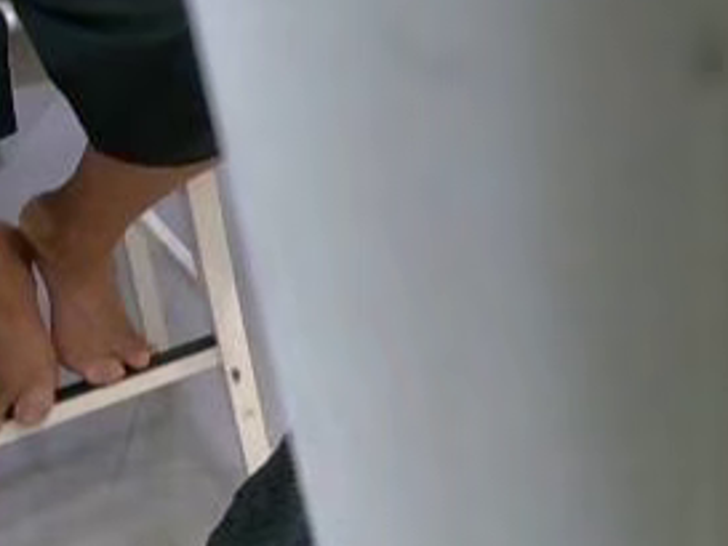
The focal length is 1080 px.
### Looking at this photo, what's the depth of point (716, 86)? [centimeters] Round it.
approximately 4 cm

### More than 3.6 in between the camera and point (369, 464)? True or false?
false

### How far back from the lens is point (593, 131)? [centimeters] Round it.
approximately 5 cm

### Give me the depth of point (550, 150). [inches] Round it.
approximately 2 in

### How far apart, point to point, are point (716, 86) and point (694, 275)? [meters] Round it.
approximately 0.01 m

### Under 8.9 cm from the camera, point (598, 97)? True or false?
true

